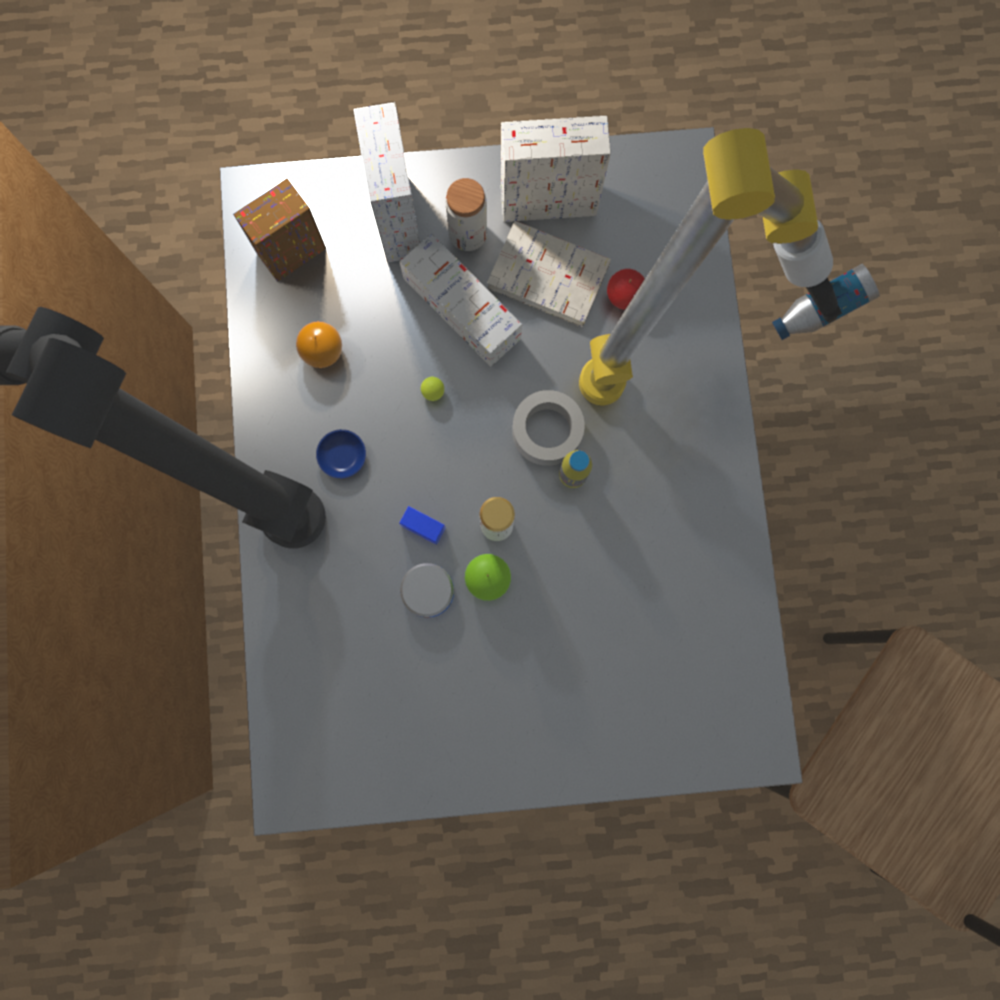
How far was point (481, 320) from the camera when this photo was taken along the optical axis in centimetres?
156.4

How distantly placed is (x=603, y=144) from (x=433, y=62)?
132.3cm

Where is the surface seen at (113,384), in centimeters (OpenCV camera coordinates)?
(-39.0, -11.6, 97.7)

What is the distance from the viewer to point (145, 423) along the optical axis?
106.1 centimetres

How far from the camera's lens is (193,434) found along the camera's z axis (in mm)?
1174

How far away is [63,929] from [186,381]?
1.31 m

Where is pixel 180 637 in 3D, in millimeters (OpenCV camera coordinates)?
(-708, 305, 2149)

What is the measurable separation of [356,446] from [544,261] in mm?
443

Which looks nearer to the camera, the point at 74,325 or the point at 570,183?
the point at 74,325

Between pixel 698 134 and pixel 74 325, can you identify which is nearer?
pixel 74 325

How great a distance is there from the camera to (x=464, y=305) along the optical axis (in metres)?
1.57

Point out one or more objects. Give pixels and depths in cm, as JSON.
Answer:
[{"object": "can", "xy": [497, 518], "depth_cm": 145.4}, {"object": "book", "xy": [548, 273], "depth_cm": 162.8}]

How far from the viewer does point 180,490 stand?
2244 millimetres

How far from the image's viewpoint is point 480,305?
156.8cm

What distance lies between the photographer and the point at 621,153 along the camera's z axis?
1.69m

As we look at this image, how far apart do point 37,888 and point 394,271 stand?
1.68 m

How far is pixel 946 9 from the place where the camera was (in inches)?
102.94

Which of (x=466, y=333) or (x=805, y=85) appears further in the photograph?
(x=805, y=85)
